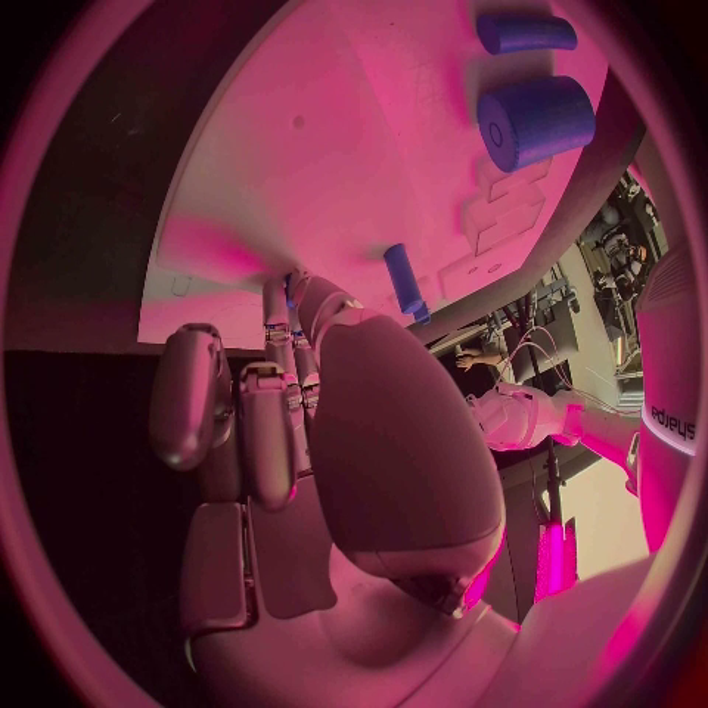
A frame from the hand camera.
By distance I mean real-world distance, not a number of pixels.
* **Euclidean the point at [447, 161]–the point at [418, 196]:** 2.7 centimetres
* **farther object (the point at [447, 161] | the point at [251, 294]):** the point at [251, 294]
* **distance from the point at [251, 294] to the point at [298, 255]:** 4.7 centimetres
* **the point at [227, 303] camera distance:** 13.8 centimetres
